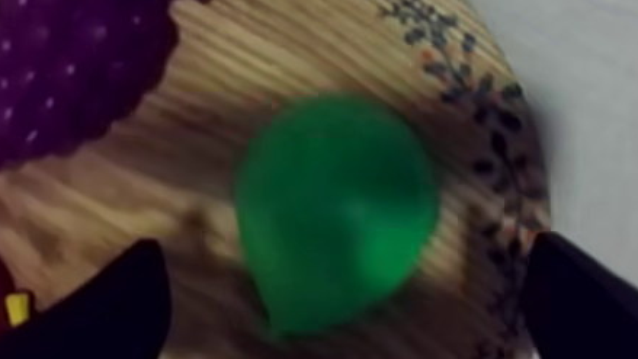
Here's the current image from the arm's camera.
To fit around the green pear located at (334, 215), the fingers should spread 0.066 metres.
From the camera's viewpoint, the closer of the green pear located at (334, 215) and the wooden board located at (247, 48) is the green pear.
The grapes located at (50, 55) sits 0.171 metres from the camera.
